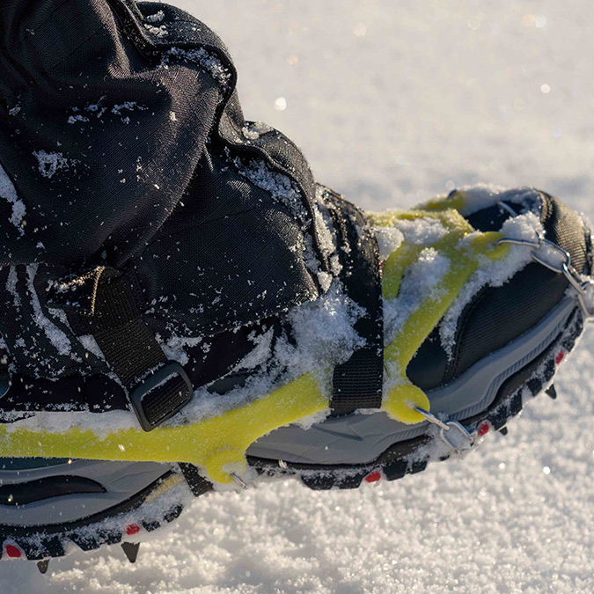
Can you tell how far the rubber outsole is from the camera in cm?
57.7 centimetres
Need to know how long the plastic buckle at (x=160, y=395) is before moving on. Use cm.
2.9 centimetres
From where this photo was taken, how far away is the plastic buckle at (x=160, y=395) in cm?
52.9 centimetres
